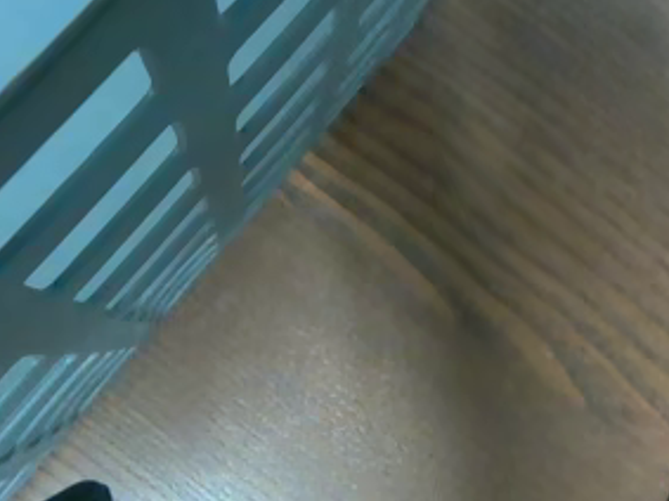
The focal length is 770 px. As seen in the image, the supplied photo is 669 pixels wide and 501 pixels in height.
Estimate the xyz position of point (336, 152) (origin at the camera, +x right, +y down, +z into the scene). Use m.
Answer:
(0.002, -0.038, 0.299)

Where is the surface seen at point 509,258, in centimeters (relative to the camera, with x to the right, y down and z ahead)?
(6.9, 0.3, 29.3)

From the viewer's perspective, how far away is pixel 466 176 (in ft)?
0.981

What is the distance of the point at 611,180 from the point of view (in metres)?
0.300

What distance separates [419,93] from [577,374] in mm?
127

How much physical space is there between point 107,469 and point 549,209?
0.188 meters

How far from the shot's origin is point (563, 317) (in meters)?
0.289

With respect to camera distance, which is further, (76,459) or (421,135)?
(421,135)

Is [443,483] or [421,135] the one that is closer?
[443,483]

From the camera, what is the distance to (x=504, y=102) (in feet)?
1.002

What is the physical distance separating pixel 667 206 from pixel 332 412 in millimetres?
158

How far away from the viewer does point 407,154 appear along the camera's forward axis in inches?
11.80

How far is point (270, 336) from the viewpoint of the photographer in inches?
11.23

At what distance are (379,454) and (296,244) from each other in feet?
0.273

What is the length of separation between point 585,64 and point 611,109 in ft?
0.072

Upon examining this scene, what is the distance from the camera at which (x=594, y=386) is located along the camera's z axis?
0.285 meters

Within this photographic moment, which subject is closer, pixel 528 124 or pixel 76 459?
pixel 76 459

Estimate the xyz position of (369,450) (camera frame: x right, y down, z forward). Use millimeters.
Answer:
(14, 72, 279)

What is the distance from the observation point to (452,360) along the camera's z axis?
28.5cm

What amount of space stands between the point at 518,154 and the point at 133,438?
0.584ft

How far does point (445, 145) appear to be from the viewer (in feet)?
0.987
